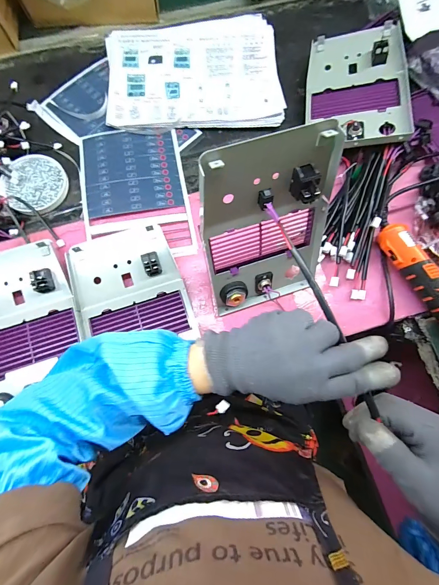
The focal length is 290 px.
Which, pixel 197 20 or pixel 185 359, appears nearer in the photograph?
pixel 185 359

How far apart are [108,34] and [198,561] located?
0.777 meters

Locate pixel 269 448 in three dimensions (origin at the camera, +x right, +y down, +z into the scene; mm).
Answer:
(52, 163, 306)

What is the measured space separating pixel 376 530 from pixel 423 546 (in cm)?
10.6

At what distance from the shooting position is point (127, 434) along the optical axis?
292 mm

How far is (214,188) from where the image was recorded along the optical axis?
27.2cm

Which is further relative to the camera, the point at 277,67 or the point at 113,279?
the point at 277,67

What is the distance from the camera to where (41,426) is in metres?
0.269

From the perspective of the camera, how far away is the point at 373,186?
453 mm

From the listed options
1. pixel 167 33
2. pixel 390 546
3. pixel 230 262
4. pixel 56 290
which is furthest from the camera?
pixel 167 33

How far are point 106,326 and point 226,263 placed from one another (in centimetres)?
19.2

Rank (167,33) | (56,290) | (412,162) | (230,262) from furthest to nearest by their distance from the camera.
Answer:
(167,33) > (412,162) > (56,290) > (230,262)

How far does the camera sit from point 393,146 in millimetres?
457

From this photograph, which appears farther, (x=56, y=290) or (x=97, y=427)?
(x=56, y=290)

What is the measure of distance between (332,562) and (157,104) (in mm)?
629

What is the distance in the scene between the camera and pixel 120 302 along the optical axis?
1.375ft

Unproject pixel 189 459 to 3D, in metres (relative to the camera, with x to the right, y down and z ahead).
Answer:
(-0.030, 0.166, 0.291)

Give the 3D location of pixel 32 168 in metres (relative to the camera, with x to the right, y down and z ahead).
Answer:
(-0.305, -0.202, 0.478)

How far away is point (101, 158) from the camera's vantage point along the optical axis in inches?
18.83

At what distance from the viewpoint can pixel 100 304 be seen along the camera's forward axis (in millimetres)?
416

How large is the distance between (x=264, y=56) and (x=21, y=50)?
0.452 m

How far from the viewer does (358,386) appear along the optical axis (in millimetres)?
243

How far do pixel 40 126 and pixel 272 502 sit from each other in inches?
25.00
